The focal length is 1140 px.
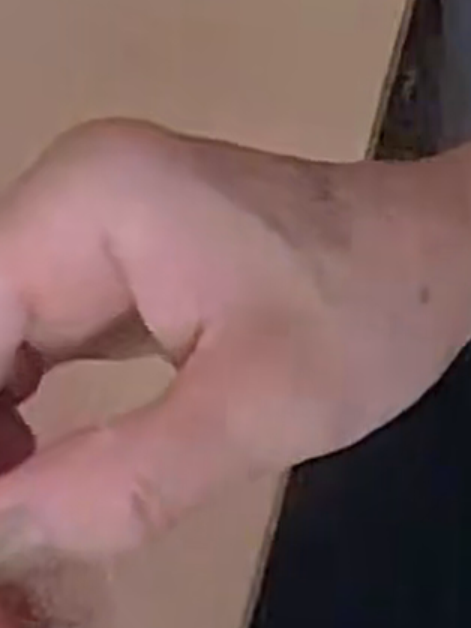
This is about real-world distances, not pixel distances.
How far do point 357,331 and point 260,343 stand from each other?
2.0 centimetres

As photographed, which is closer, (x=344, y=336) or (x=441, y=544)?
(x=344, y=336)

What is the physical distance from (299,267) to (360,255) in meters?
0.01

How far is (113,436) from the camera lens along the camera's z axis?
20.0cm

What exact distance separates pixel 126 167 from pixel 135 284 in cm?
2.1

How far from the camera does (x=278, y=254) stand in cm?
20.7

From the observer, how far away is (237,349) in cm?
19.9

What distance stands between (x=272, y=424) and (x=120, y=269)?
39 millimetres

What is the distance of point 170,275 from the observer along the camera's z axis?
0.21 meters

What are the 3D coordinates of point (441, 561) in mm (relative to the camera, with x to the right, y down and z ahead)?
(81, 98, 445)

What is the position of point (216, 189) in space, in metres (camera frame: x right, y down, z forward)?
(-0.003, -0.022, 0.209)

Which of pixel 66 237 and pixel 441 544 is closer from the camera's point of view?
pixel 66 237

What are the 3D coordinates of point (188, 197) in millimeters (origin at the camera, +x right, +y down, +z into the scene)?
(-8, -21, 205)

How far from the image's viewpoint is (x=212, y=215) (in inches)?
8.07

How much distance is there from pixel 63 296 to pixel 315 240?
46 mm

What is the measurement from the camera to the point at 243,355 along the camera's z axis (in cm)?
19.9

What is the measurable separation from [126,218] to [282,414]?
1.73 inches

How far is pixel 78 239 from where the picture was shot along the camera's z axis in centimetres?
20.4

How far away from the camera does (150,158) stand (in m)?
0.21

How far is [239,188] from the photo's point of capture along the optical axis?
21.2cm
